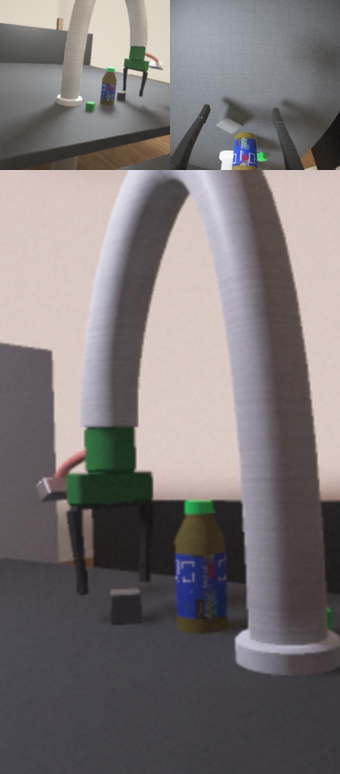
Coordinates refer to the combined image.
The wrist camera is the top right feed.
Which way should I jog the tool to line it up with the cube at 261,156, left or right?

right

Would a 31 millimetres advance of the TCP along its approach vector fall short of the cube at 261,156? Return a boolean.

False

